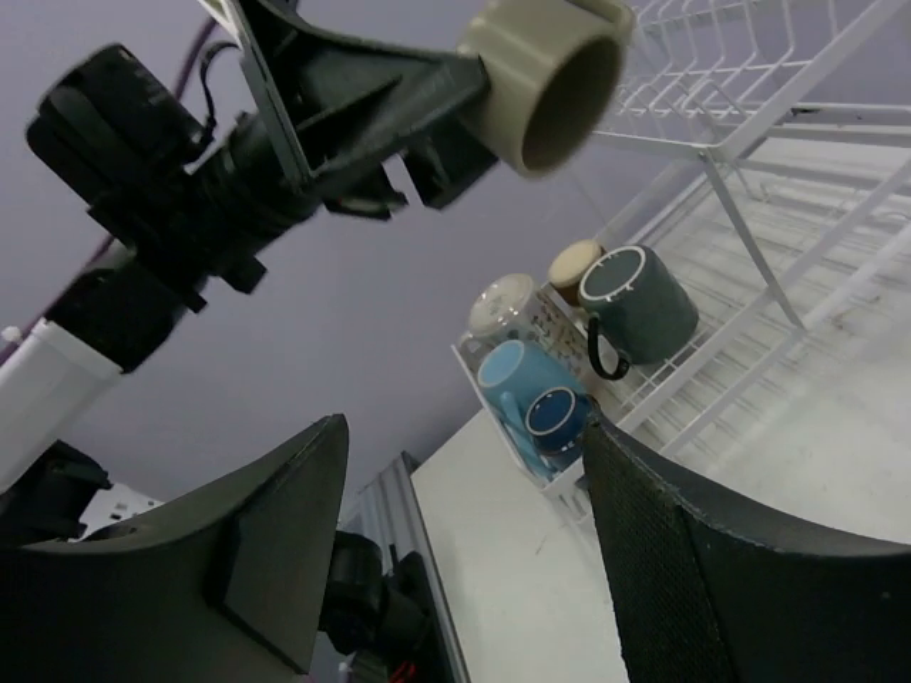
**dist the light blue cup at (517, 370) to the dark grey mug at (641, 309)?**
125 mm

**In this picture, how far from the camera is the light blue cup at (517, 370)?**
508 mm

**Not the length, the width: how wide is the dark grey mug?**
92 mm

